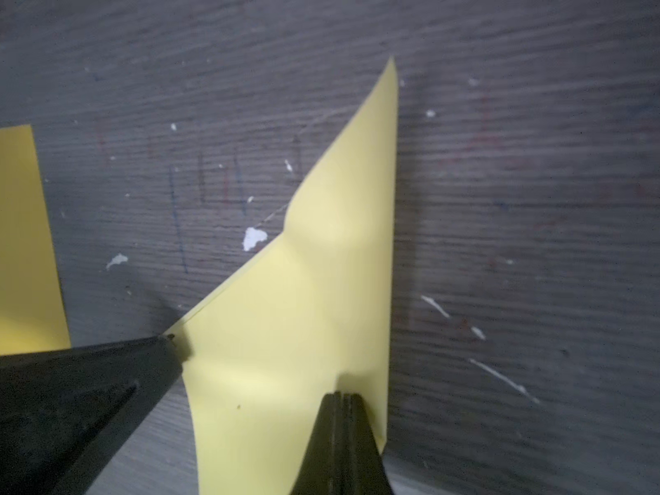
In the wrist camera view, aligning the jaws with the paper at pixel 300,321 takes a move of 1.7 centimetres to the left and 2.5 centimetres up.
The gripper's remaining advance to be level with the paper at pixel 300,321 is 1.2 centimetres.
